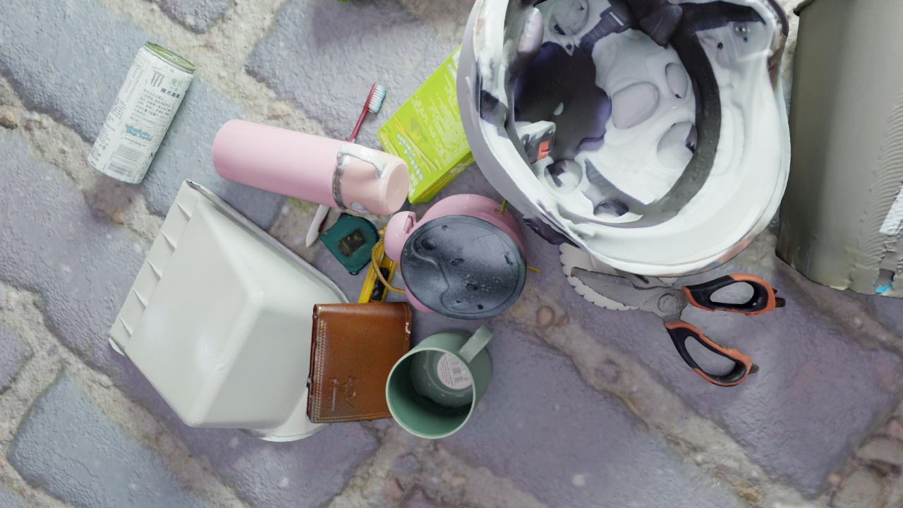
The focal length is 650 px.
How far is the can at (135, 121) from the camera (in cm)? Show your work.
Opposite edges: (172, 51), (111, 177)
Physical span across the view ≈ 15.1 cm
Apparent span = sqrt((172 - 111)^2 + (177 - 51)^2) = 140 px
Depth = focal length * physical span / apparent span = 650 * 15.1 / 140 = 70.1 cm
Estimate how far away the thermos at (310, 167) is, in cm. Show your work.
Opposite edges: (212, 142), (407, 191)
Physical span across the view ≈ 19.6 cm
Apparent span = sqrt((407 - 212)^2 + (191 - 142)^2) = 201 px
Depth = focal length * physical span / apparent span = 650 * 19.6 / 201 = 63.4 cm
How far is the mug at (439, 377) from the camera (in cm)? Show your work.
Opposite edges: (440, 331), (440, 438)
Physical span across the view ≈ 10.2 cm
Apparent span = 438 - 331 = 107 px
Depth = focal length * physical span / apparent span = 650 * 10.2 / 107 = 62.0 cm
